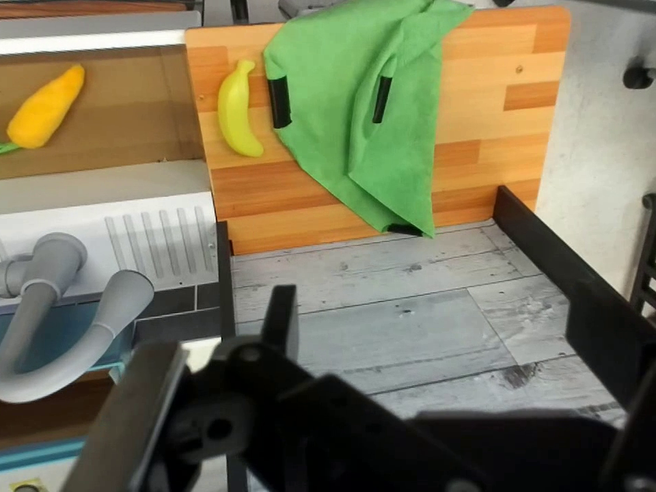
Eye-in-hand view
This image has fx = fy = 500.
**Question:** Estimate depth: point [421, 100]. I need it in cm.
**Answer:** Seen from the camera, point [421, 100] lies at a depth of 48.8 cm.

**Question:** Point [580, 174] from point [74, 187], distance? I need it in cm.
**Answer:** Point [74, 187] lies at a distance from point [580, 174] of about 110.1 cm.

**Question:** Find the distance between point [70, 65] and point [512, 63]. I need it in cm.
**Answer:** The real-world distance between point [70, 65] and point [512, 63] is approximately 45.4 cm.

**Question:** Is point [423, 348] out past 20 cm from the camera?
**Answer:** yes

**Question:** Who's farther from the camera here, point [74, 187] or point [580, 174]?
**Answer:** Of point [74, 187] and point [580, 174], the one with the larger depth is point [580, 174].

